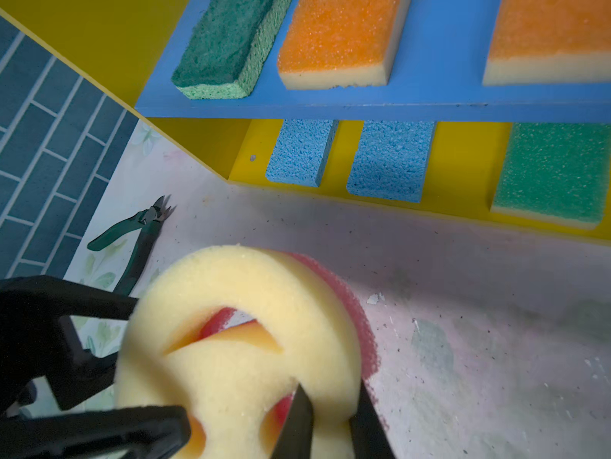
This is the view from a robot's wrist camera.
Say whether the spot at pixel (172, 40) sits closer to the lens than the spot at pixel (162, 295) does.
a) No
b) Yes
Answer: a)
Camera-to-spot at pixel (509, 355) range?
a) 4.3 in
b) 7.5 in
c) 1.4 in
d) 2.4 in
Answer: b)
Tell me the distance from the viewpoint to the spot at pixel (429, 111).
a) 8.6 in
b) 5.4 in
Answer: b)
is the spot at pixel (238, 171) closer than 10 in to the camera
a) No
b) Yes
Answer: a)
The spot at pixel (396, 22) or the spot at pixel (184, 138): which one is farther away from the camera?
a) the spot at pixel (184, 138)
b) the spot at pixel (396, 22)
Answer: a)
